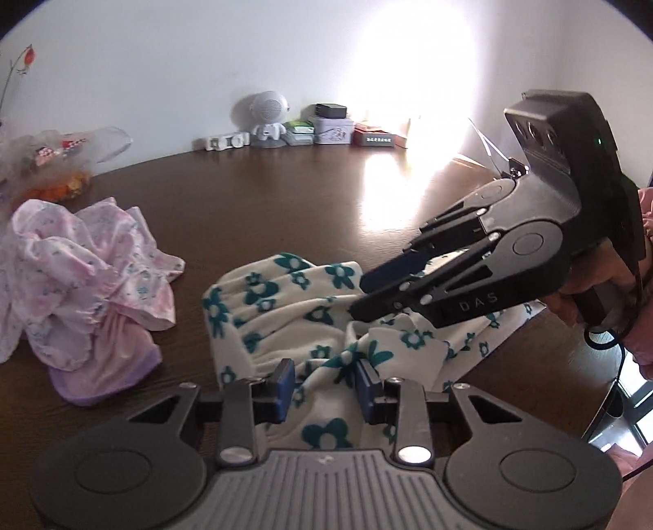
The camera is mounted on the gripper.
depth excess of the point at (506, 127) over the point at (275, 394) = 32.8 in
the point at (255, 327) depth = 7.0 in
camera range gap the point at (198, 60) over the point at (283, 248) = 5.2 in
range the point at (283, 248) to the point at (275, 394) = 9.5 in
